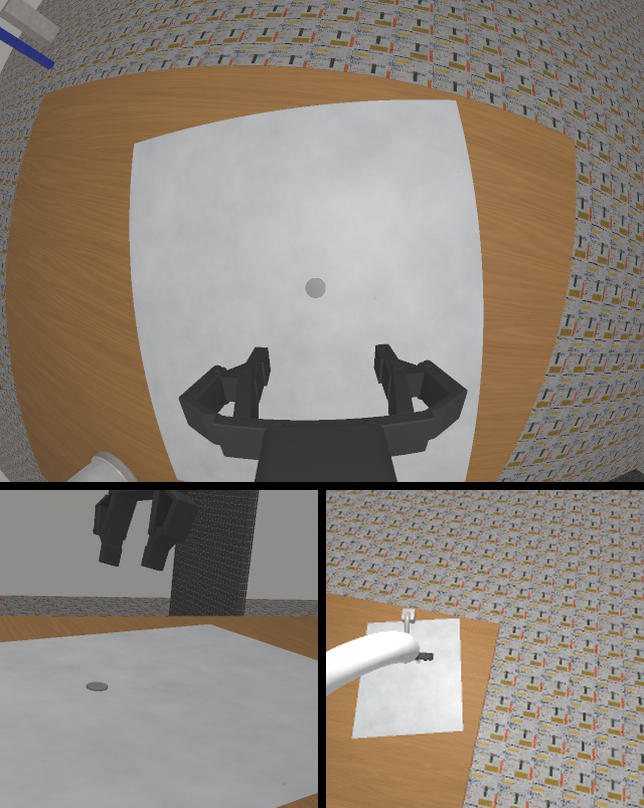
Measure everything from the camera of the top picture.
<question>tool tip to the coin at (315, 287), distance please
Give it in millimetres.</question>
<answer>102 millimetres</answer>
